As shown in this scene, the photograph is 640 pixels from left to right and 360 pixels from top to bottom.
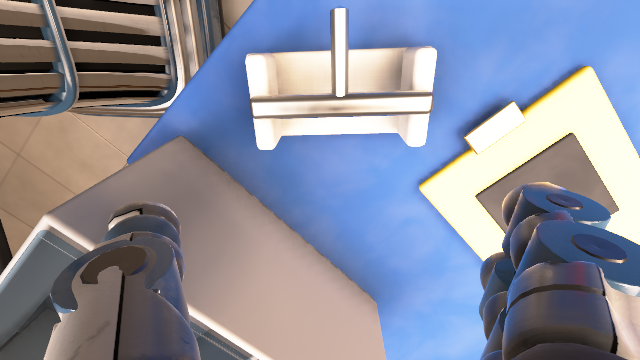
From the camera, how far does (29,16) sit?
0.403 metres

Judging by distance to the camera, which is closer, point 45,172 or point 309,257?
point 309,257

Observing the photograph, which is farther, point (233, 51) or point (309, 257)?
point (309, 257)

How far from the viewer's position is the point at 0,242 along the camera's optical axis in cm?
25.0

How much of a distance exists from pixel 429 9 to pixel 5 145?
149.1 cm

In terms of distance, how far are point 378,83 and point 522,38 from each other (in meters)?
0.099

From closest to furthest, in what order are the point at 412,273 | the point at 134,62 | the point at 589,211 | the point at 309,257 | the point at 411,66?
1. the point at 589,211
2. the point at 411,66
3. the point at 309,257
4. the point at 412,273
5. the point at 134,62

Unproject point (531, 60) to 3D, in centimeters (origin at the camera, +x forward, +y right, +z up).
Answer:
(19.6, 14.7, 8.3)

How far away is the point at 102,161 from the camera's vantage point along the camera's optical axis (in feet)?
3.439

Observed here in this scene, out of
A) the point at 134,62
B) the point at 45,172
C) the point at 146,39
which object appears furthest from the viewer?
the point at 45,172

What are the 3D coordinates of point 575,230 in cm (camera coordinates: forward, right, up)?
(6.9, 6.3, -1.2)

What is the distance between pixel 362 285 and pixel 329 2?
9.95 inches

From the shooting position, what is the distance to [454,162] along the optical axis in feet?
0.735

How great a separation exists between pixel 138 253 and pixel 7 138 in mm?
1449

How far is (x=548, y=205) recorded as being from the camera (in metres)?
0.082

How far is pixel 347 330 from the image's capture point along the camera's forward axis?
0.227 meters

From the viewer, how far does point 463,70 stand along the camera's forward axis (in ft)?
0.658

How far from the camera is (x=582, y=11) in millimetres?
183

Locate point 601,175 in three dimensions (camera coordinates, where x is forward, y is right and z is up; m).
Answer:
(0.222, 0.222, 0.004)

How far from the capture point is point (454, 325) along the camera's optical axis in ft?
1.025

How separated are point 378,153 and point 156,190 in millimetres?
160

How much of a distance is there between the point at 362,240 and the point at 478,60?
0.173 metres

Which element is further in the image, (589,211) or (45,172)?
(45,172)
